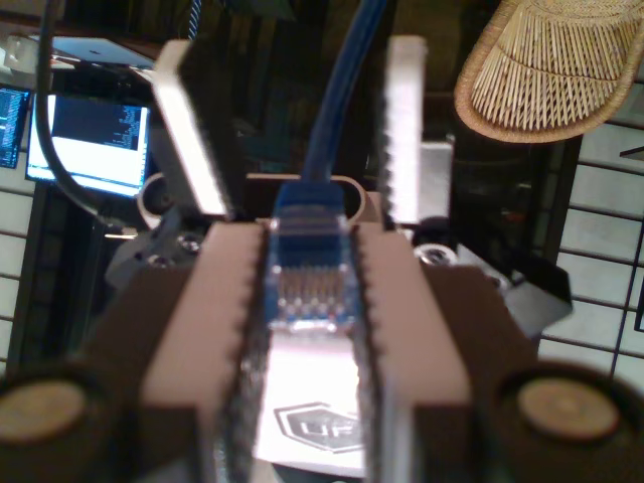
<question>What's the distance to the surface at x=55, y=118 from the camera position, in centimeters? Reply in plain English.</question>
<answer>The camera is separated from the surface at x=55, y=118 by 219.9 centimeters.</answer>
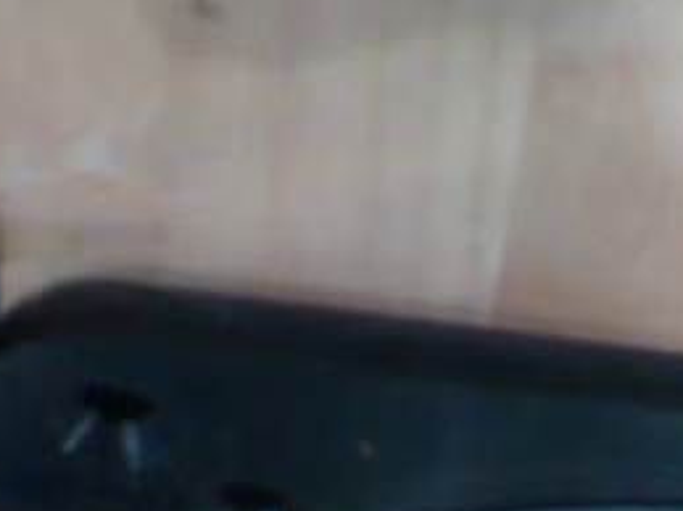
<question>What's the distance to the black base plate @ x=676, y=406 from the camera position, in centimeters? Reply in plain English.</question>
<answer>The camera is separated from the black base plate @ x=676, y=406 by 12.6 centimeters.</answer>
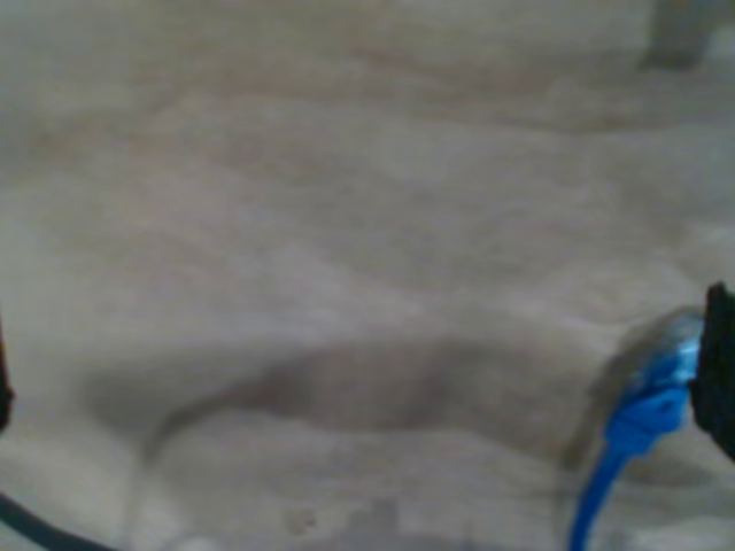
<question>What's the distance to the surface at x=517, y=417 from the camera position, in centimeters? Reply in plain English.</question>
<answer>The camera is separated from the surface at x=517, y=417 by 23.8 centimeters.</answer>
